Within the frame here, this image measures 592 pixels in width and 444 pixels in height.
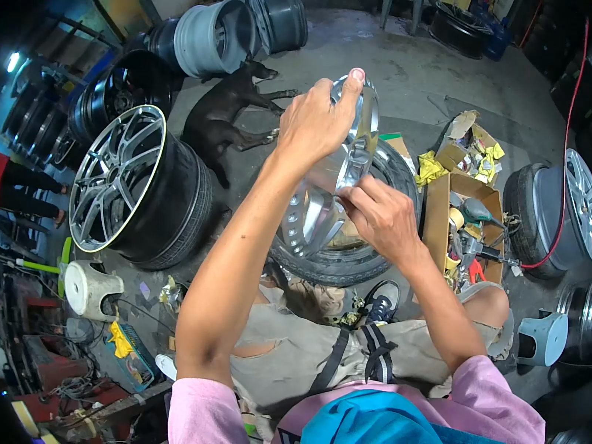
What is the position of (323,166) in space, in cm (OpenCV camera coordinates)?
(4.4, -9.0, 36.0)

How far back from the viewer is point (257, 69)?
39.97 inches

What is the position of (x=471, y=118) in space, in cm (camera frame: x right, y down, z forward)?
(76.8, -47.8, 70.8)

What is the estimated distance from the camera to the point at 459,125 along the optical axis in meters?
0.708

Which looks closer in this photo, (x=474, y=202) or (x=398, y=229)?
(x=398, y=229)

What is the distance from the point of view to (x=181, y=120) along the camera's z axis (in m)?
1.030

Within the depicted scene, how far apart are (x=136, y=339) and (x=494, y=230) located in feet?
5.178

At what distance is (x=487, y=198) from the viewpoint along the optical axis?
2.154ft

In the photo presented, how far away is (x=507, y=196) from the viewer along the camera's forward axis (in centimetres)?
67.4

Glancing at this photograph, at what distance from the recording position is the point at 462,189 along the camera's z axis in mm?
710

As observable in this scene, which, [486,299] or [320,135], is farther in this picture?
[486,299]

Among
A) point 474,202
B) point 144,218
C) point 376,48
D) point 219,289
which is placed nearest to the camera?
point 219,289

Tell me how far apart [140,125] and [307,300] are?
848 mm

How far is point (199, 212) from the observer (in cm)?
75.4

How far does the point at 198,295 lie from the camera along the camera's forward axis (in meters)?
0.193

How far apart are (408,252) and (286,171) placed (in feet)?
0.685

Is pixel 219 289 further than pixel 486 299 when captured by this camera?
No

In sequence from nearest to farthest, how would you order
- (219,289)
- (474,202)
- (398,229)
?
(219,289) → (398,229) → (474,202)

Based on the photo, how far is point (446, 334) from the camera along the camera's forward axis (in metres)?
0.265

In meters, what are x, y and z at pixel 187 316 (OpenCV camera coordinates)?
(-0.109, 0.092, 0.193)

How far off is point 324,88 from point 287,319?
13.02 inches

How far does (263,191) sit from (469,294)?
1.603ft

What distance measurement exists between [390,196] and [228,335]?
0.258 metres
